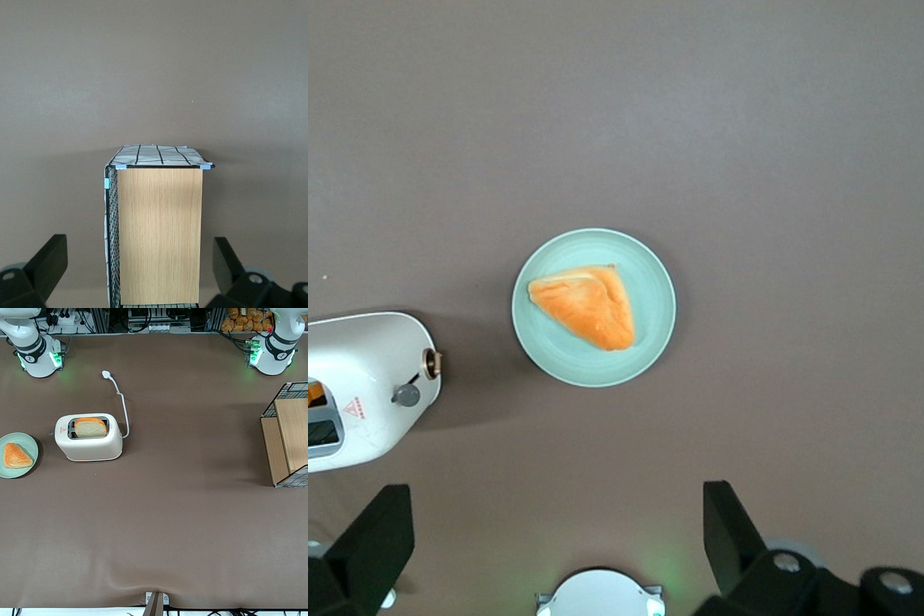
is the brassy round knob at 430,365 behind the toaster button at 406,394 depth-wise Yes.
is point 442,78 behind point 706,499 depth-wise Yes.
How far is the brassy round knob at 430,365 away from the toaster button at 406,394? No need to be exact. Tell me briefly. Around 0.10 meters, point to point.
What's the depth of point 834,176 in this frame? No need to be exact. Answer in a sentence. The camera is 0.60 meters from point 834,176.
Distance between point 480,231 and point 452,402 please
No need to be exact. Tell me briefly. About 0.23 meters, straight-line.
the depth at point 407,186? No need to be exact. Tell me briefly. Maybe 0.59 meters.
